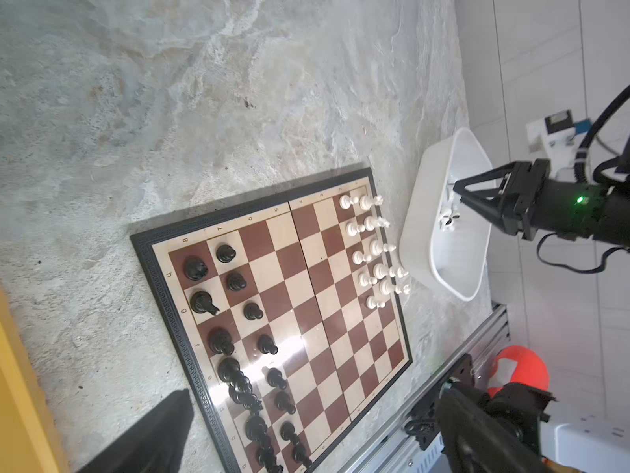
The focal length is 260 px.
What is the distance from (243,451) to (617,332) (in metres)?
0.73

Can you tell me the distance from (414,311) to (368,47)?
15.39 inches

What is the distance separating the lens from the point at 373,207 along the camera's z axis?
0.37 m

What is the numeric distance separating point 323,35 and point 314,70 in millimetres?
49

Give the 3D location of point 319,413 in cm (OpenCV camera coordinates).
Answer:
(0.5, 19.3, 29.8)

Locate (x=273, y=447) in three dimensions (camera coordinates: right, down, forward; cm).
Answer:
(-4.3, 20.4, 26.2)

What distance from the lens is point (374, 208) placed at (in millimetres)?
371

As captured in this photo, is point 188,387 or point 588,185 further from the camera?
point 588,185

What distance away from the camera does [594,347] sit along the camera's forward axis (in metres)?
0.55

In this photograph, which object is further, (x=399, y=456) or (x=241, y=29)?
(x=399, y=456)

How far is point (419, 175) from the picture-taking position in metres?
0.45

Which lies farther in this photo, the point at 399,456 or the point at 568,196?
the point at 399,456

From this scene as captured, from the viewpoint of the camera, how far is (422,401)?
1.408ft

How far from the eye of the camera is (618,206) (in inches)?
10.82

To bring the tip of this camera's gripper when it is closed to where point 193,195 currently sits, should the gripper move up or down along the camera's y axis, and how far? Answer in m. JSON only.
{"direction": "up", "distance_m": 0.091}

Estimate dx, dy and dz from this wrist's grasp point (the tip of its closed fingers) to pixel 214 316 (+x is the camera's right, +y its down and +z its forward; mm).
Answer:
(-91, 12, 146)

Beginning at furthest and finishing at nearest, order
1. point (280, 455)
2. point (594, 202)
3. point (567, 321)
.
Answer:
point (567, 321) > point (594, 202) > point (280, 455)

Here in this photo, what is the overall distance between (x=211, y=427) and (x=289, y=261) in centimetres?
16.0

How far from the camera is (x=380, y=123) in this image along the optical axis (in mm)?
413

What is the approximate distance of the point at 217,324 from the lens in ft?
0.78

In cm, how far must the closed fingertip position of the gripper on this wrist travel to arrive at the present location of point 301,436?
24.5

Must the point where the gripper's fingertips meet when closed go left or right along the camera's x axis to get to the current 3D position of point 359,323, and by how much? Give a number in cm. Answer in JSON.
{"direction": "right", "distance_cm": 5.9}

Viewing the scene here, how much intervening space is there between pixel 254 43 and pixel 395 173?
255 mm

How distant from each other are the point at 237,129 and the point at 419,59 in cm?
38.4

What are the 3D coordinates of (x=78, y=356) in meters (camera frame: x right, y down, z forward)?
(-0.178, 0.085, 0.193)

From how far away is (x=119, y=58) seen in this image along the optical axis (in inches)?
8.80

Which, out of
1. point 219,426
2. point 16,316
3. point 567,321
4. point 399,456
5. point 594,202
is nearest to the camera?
point 16,316
